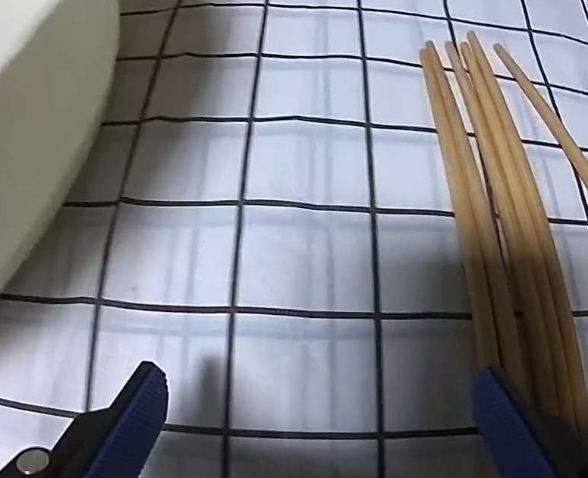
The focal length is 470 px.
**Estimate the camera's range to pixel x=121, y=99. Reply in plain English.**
It's about 18.8 cm away.

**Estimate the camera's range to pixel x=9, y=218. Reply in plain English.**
It's about 12.1 cm away.

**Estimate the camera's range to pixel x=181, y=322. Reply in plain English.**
It's about 14.7 cm away.

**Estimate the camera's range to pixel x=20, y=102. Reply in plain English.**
It's about 10.2 cm away.

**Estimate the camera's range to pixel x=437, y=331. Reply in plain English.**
It's about 14.7 cm away.

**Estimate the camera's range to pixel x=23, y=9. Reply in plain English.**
It's about 18.7 cm away.

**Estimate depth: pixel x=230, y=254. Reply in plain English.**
About 15.7 cm.

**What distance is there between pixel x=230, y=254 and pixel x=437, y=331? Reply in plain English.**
Around 7.4 cm.

